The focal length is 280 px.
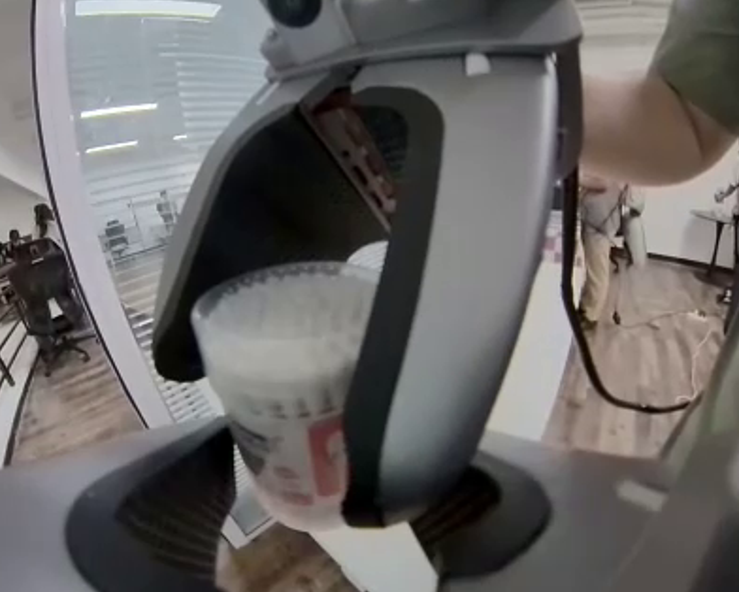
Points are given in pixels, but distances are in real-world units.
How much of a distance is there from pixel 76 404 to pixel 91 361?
2.060 ft

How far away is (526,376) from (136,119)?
0.884 metres

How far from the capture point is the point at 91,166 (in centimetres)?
32.1

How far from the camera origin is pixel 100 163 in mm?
333

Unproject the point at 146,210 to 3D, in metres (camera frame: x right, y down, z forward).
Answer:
(-0.421, -0.166, 0.422)

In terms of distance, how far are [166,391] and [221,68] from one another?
2.428ft

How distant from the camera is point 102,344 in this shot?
1.277 ft

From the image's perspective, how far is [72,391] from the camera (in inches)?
52.82

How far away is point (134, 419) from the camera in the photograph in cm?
126.3

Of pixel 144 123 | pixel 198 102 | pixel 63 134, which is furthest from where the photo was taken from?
pixel 198 102

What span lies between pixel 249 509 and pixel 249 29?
4.726 ft

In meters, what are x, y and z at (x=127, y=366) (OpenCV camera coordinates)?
(-0.467, 0.150, 0.425)

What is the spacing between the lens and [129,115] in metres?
0.348

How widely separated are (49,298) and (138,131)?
2.372 meters

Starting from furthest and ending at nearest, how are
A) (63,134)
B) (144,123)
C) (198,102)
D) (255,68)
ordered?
(255,68) > (198,102) > (144,123) > (63,134)

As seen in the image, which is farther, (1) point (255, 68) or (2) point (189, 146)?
(1) point (255, 68)

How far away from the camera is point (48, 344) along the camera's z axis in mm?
1578

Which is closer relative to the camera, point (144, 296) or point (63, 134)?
point (63, 134)

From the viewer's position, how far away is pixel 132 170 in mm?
384

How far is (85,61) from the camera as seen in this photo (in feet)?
0.813

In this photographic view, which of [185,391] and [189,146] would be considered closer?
[189,146]

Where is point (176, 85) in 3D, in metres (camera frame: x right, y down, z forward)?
(-0.366, -0.429, 0.398)

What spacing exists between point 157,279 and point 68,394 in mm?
2066
